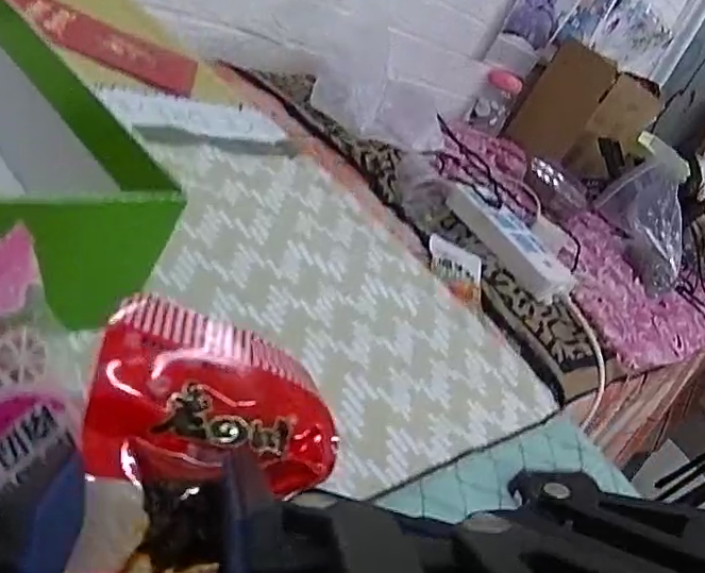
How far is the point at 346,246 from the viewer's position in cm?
51.4

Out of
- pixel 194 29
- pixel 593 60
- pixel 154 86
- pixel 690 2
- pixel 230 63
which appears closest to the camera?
pixel 154 86

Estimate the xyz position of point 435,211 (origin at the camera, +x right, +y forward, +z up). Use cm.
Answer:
(10.1, 95.3, 9.0)

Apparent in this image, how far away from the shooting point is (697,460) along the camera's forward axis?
1852 millimetres

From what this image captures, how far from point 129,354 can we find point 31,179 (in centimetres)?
23.2

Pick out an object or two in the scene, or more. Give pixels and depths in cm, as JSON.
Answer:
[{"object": "green box", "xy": [78, 144], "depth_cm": 33.5}, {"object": "red snack packet", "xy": [212, 417], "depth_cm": 16.3}]

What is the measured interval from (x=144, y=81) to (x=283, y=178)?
131 millimetres

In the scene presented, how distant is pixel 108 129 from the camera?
32.3cm

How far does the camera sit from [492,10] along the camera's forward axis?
4.584 ft

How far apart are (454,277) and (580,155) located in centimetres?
87.7

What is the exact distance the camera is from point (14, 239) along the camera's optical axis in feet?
0.67

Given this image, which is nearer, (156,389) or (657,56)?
(156,389)

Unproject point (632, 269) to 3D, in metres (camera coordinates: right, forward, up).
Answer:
(0.486, 1.311, 0.027)

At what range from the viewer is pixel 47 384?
20.3cm

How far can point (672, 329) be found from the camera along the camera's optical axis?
1.19 m

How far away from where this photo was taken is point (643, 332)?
1081mm

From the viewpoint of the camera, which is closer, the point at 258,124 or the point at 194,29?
the point at 258,124

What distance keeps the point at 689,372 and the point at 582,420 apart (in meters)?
0.59
